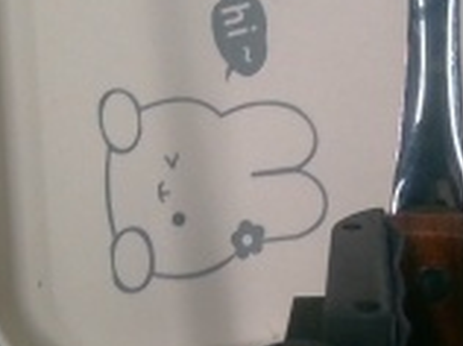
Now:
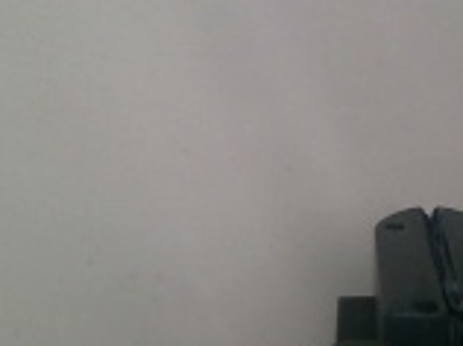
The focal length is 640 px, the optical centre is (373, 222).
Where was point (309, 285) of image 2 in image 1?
out of view
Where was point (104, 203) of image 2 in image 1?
out of view
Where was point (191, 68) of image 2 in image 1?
out of view
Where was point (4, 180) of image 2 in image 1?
out of view
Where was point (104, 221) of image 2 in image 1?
out of view
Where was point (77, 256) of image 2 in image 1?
out of view
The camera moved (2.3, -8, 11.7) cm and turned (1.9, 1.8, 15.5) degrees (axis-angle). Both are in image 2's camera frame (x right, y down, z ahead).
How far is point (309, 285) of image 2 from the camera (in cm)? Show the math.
In image 1: out of view, so can't triangulate
Depth by eye ≈ 11.5 cm
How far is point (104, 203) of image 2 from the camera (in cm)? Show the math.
In image 1: out of view, so can't triangulate
Depth by eye ≈ 11.5 cm
